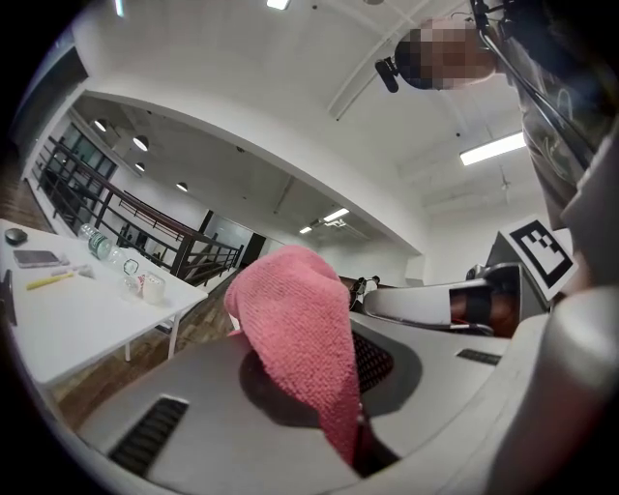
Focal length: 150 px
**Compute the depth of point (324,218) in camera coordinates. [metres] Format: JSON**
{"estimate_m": 4.32}

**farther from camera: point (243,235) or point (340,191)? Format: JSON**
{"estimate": "point (243,235)"}

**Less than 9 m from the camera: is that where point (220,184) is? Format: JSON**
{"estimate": true}

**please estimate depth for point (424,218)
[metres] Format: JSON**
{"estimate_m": 2.69}

